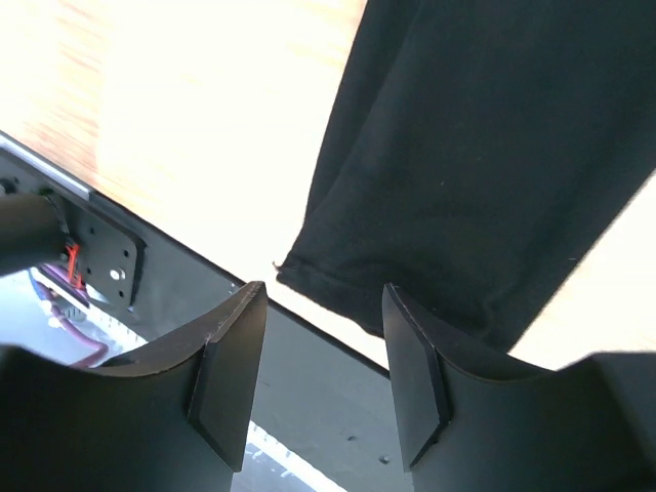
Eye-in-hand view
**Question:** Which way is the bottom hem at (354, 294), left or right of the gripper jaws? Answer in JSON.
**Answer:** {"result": "right"}

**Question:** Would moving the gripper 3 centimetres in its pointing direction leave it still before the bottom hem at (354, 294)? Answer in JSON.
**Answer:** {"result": true}

